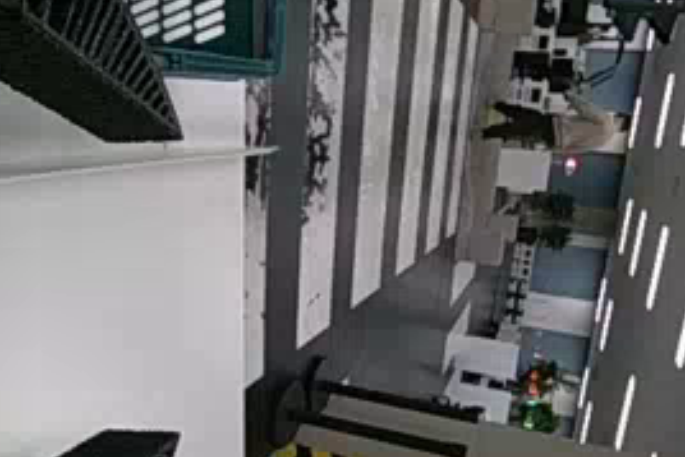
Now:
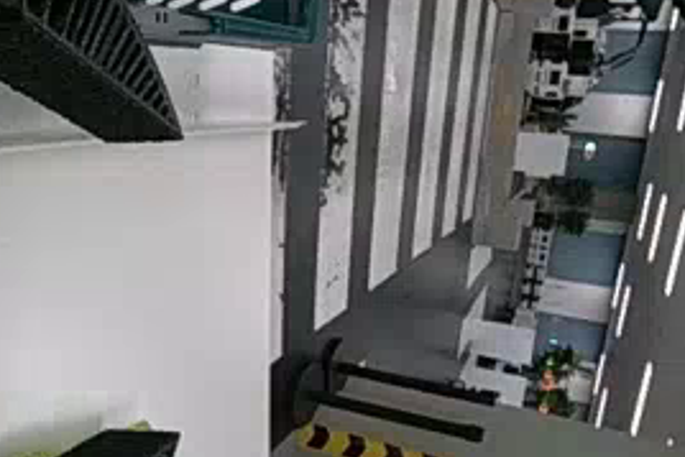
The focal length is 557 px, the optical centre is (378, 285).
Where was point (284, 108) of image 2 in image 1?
[265, 127]
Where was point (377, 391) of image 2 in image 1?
[359, 410]
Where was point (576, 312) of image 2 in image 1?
[560, 326]
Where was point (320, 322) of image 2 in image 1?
[302, 341]
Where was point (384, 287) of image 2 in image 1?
[366, 304]
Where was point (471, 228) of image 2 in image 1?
[454, 244]
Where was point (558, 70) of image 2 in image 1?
[539, 88]
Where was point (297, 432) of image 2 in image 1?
[279, 453]
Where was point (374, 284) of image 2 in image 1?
[356, 302]
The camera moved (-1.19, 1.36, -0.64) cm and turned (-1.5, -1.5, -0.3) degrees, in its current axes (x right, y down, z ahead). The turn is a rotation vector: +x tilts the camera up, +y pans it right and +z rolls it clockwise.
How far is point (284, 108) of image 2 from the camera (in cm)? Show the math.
In image 1: (265, 127)
Lens distortion: small
With the camera's turn undone = (265, 127) rotated by (1.5, 1.5, 0.3) degrees = (280, 111)
Disparity in x = 280 − 284 = -4 px, too small to triangulate
Depth ≈ 211.4 cm
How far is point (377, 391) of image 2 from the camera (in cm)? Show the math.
In image 1: (359, 410)
Lens distortion: small
With the camera's turn undone = (359, 410) rotated by (1.5, 1.5, 0.3) degrees = (373, 395)
Disparity in x = 373 − 377 = -4 px, too small to triangulate
Depth ≈ 327.6 cm
